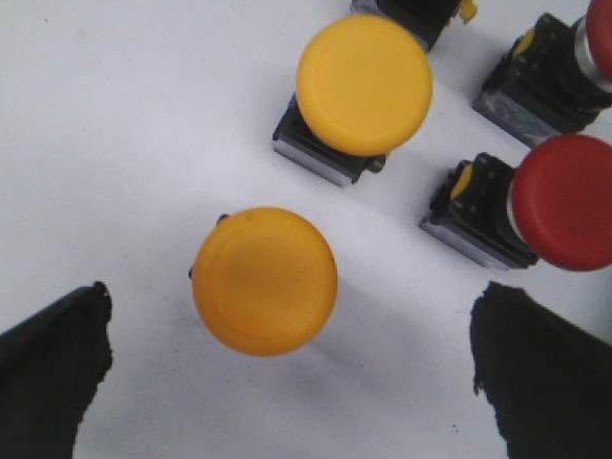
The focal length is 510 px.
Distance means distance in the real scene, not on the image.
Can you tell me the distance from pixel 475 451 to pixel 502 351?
0.462 feet

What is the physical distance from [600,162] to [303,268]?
8.9 centimetres

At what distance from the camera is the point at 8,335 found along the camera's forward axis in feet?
0.253

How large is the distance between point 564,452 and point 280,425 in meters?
0.143

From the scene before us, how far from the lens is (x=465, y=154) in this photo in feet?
0.723

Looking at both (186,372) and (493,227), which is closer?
(493,227)

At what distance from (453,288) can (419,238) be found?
0.025 metres

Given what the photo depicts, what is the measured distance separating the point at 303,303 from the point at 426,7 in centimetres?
11.9

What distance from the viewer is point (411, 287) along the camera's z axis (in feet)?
0.703

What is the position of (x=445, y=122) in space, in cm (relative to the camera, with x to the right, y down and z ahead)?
(6.0, -4.6, 22.0)

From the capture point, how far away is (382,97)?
0.138 m

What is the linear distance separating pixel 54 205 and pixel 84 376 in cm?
12.6

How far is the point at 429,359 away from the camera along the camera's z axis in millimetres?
214

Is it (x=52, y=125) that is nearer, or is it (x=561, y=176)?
(x=561, y=176)

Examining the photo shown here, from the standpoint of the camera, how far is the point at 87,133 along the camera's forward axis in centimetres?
20.0

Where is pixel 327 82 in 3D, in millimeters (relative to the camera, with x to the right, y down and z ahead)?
(6, -40, 136)

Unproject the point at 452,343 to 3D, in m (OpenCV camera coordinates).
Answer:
(0.060, 0.047, 0.216)

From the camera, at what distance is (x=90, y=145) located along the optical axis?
0.655ft

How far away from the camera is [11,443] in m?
0.070

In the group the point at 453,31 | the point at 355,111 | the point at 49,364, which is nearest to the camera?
the point at 49,364

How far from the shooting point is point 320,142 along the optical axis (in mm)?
174

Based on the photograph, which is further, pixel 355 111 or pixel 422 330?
pixel 422 330

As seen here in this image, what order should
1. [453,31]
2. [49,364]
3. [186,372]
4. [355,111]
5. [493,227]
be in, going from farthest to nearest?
[453,31], [186,372], [493,227], [355,111], [49,364]
